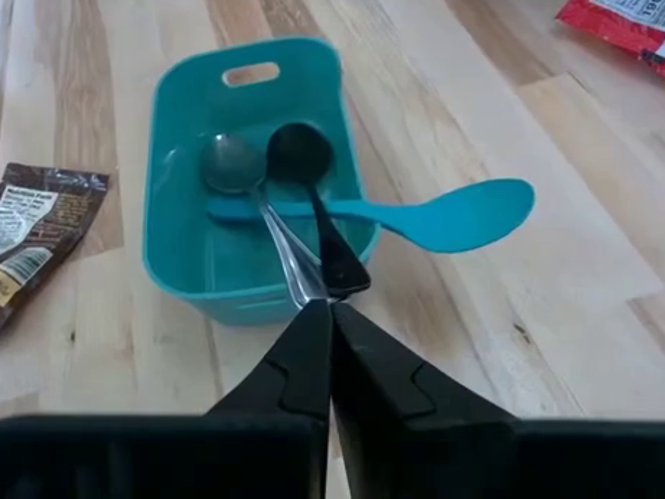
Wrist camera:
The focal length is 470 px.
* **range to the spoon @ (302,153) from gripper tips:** 18.8 cm
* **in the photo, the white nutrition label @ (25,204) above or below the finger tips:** above
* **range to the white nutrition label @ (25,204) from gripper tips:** 27.7 cm
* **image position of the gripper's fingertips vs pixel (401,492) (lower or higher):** higher
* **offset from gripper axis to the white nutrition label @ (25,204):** left 18.5 cm and down 3.0 cm
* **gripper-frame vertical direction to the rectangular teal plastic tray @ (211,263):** down
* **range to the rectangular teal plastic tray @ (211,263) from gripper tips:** 16.2 cm
